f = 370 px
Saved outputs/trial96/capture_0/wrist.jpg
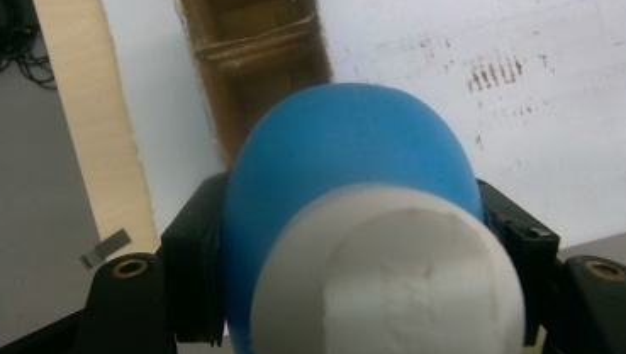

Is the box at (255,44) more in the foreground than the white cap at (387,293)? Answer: No
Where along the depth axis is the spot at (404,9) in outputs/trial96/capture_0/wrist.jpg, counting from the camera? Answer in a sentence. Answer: From where the picture was taken, the spot at (404,9) in outputs/trial96/capture_0/wrist.jpg is about 45 cm away.
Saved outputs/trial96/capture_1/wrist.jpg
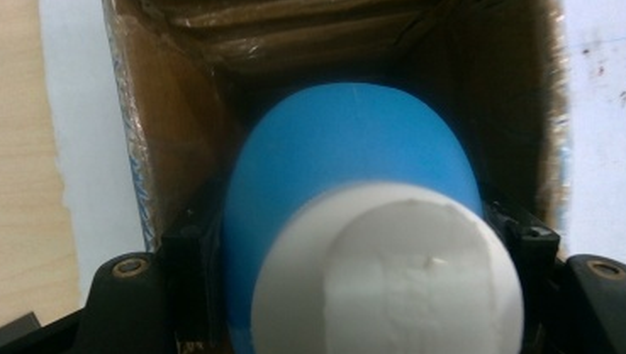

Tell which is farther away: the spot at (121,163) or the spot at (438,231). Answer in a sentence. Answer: Between the spot at (438,231) and the spot at (121,163), the one that lies farther from the camera is the spot at (121,163).
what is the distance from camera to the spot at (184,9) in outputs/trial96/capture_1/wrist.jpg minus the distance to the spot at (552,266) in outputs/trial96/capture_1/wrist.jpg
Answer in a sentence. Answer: The distance from the camera to the spot at (184,9) in outputs/trial96/capture_1/wrist.jpg minus the distance to the spot at (552,266) in outputs/trial96/capture_1/wrist.jpg comes out to 3 cm.
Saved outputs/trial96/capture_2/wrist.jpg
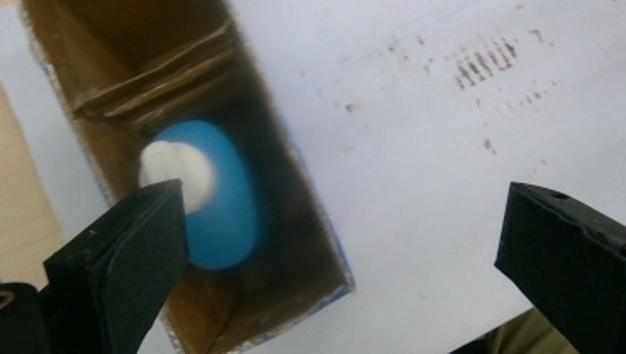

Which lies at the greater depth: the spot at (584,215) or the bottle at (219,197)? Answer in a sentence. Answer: Checking the spot at (584,215) against the bottle at (219,197), the farther from the camera turns out to be the bottle at (219,197).
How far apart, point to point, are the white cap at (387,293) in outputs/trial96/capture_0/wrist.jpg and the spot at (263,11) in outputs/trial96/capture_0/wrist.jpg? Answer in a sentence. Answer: The distance from the white cap at (387,293) in outputs/trial96/capture_0/wrist.jpg to the spot at (263,11) in outputs/trial96/capture_0/wrist.jpg is 45 cm.
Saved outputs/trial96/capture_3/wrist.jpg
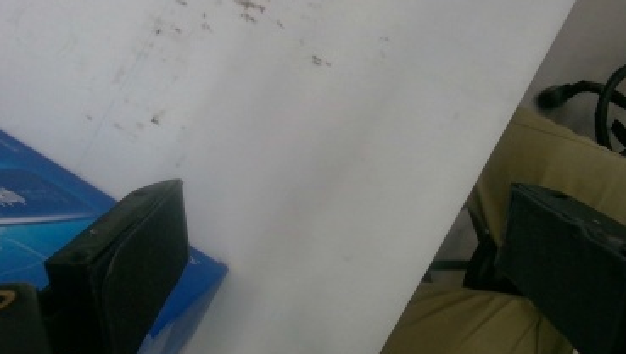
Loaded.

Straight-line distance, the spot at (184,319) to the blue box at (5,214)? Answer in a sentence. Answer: Taking depth into account, the spot at (184,319) and the blue box at (5,214) are 11 cm apart.
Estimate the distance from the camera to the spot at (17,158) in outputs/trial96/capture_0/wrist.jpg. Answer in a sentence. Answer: In camera coordinates, the spot at (17,158) in outputs/trial96/capture_0/wrist.jpg has a depth of 109 cm.
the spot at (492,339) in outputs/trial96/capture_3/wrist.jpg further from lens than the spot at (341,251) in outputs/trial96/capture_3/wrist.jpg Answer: Yes
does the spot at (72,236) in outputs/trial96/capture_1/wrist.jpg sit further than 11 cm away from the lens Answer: Yes
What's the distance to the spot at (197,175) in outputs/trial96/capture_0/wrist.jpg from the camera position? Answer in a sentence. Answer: Relative to the camera, the spot at (197,175) in outputs/trial96/capture_0/wrist.jpg sits at a depth of 46 cm.
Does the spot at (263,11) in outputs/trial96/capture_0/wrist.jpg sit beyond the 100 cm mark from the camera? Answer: No
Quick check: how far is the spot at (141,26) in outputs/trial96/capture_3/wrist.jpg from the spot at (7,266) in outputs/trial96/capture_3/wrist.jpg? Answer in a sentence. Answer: Between the spot at (141,26) in outputs/trial96/capture_3/wrist.jpg and the spot at (7,266) in outputs/trial96/capture_3/wrist.jpg, the distance is 23 cm.
